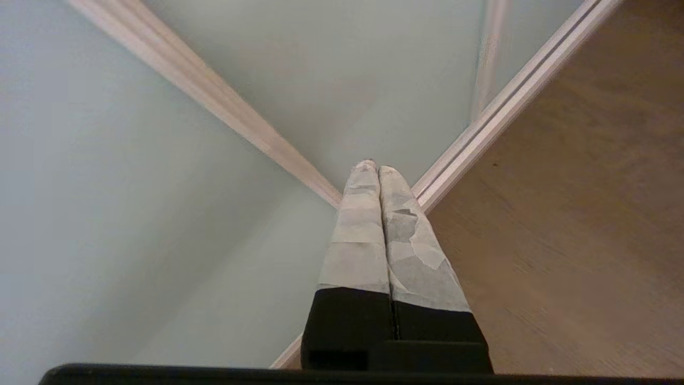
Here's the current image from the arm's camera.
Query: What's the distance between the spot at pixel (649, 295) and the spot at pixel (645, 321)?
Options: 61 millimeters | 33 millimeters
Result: 61 millimeters
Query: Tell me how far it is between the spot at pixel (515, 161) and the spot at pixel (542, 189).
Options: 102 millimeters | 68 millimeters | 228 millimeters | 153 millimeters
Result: 102 millimeters
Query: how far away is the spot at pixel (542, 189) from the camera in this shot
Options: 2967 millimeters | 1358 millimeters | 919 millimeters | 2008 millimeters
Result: 919 millimeters
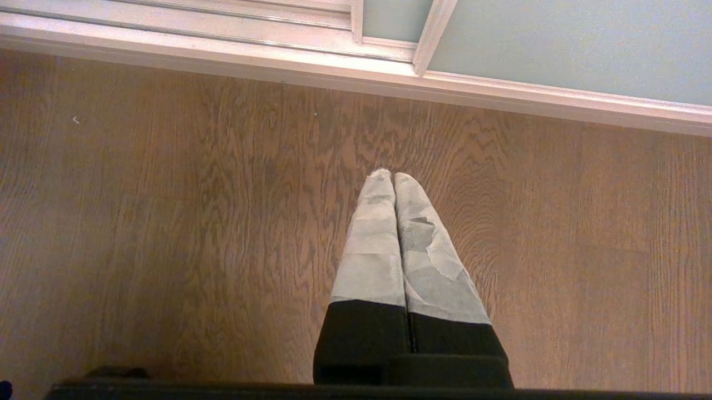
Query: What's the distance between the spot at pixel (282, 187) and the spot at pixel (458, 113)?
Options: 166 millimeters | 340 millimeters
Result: 340 millimeters
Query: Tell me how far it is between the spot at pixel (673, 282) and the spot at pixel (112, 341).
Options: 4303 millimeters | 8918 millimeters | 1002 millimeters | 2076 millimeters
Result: 1002 millimeters
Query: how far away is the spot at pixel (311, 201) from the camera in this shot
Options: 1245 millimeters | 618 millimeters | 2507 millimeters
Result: 618 millimeters
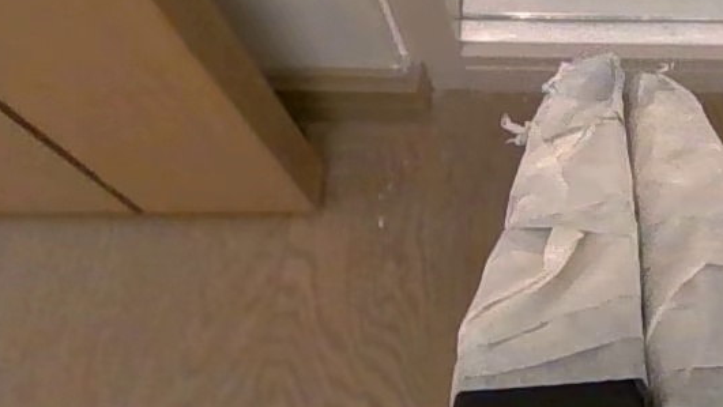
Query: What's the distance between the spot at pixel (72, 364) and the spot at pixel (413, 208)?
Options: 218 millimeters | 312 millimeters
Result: 312 millimeters
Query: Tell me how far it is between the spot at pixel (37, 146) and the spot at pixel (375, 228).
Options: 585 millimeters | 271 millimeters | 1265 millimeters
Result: 271 millimeters
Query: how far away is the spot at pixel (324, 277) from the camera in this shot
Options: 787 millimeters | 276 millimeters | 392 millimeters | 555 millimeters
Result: 787 millimeters
